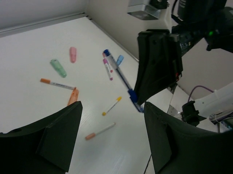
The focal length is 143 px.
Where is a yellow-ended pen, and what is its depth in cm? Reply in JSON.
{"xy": [111, 106], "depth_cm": 56.8}
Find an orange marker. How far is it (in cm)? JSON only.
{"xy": [73, 96], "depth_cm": 50.6}
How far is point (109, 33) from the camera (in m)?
0.93
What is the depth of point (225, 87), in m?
0.48
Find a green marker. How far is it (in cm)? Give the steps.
Location: (58, 67)
Endpoints: (52, 59), (65, 77)
Apparent span = sqrt((65 - 52)^2 + (77 - 59)^2) = 22 px
Actual span ≈ 8.7 cm
Distance from the camera = focal length * actual span / apparent span = 143 * 8.7 / 22 = 56.5 cm
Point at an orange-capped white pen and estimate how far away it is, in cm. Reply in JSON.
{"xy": [90, 136], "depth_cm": 45.9}
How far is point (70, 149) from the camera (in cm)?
11.9
